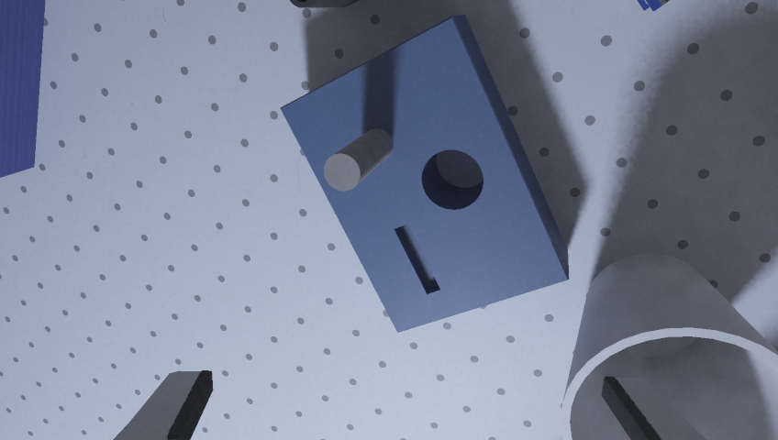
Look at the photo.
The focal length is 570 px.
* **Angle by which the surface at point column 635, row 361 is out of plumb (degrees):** 8
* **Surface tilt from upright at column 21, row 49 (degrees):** 0
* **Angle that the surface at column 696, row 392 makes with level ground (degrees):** 82
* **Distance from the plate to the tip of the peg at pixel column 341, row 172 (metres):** 0.04
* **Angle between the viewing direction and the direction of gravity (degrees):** 26
